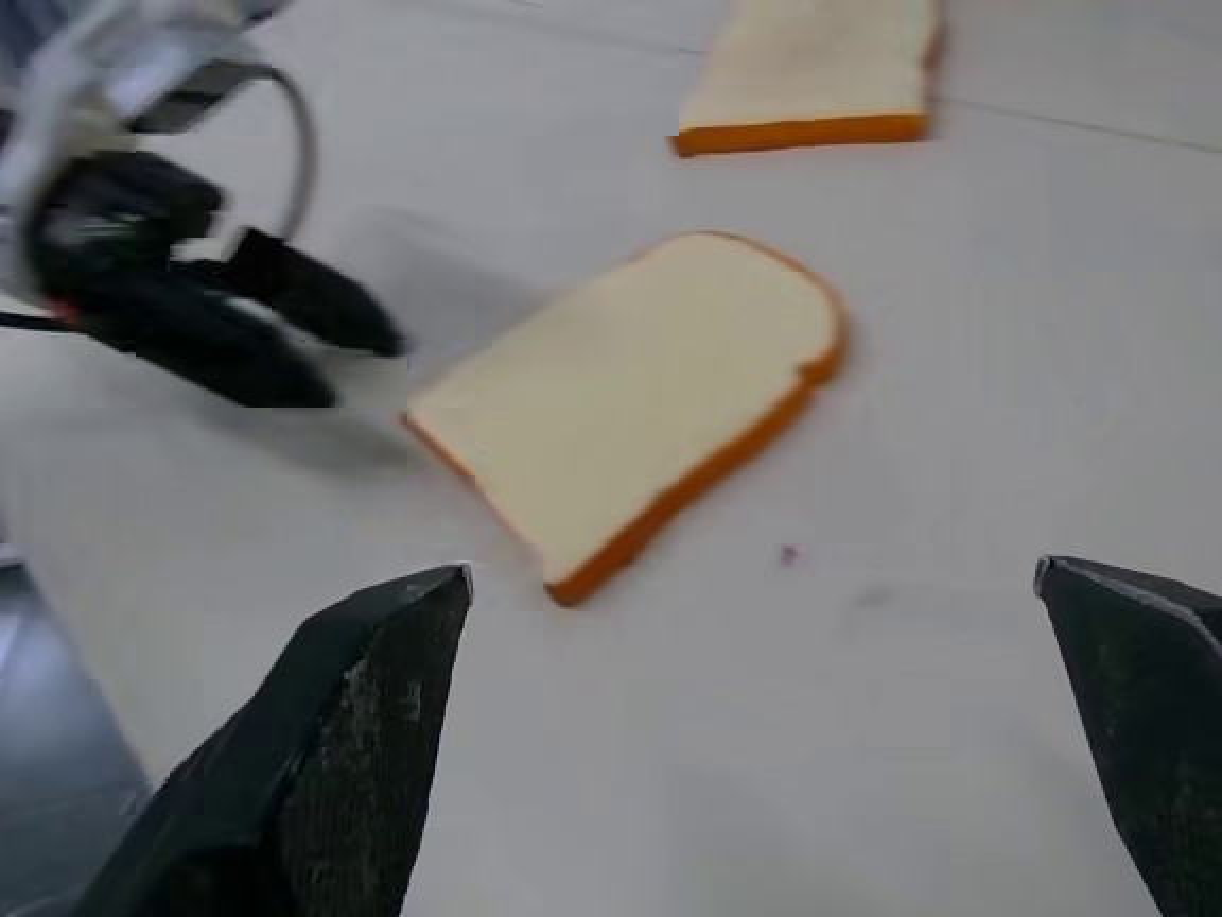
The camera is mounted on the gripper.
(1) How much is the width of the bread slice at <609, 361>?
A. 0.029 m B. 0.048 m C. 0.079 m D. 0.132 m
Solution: D
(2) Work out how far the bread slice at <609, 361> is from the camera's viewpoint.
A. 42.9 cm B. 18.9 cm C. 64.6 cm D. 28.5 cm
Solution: D
